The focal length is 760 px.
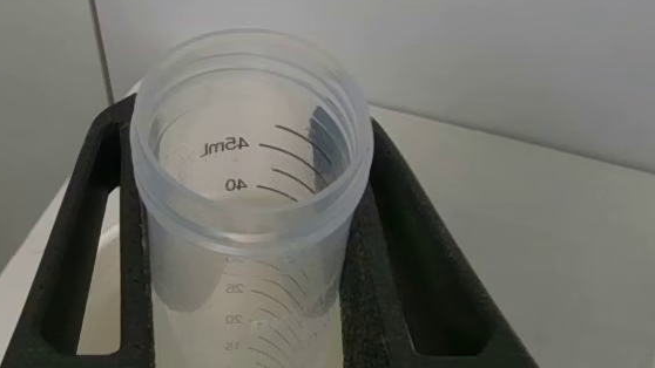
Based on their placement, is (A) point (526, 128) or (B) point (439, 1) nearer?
(B) point (439, 1)

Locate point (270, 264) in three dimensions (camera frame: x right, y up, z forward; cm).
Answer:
(-0.8, -1.1, 10.1)

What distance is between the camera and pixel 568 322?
10.88 inches

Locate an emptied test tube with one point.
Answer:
(250, 199)

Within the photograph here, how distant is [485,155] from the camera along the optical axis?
0.315 metres

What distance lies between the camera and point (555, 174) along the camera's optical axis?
0.312 meters

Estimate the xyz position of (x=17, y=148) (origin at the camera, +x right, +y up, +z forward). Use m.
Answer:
(-0.192, 0.022, 0.443)

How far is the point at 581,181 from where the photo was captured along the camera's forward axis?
1.021 ft

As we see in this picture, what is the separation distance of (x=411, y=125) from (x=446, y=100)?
0.057 feet

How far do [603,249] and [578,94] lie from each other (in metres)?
0.056

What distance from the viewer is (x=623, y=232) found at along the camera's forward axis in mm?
299

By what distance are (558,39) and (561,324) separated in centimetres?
9.7

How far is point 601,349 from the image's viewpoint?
0.885 ft

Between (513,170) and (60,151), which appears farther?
(60,151)

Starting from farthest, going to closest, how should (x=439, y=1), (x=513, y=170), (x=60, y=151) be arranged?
(x=60, y=151)
(x=513, y=170)
(x=439, y=1)

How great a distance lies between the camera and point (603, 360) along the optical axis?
0.879ft

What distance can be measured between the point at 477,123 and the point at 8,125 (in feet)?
0.887

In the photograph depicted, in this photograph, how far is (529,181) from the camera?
0.310m
